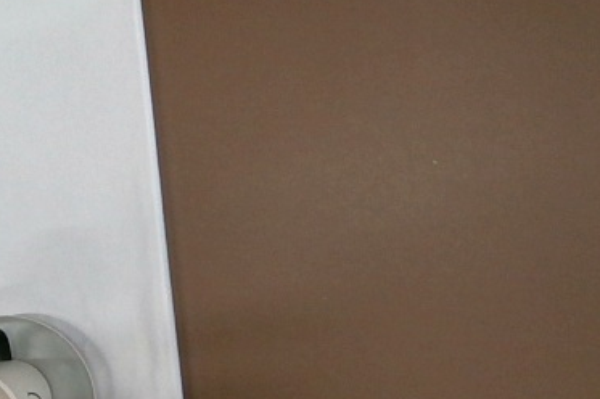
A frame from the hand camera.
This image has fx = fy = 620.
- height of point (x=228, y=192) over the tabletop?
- 0 millimetres
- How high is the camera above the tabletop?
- 644 millimetres
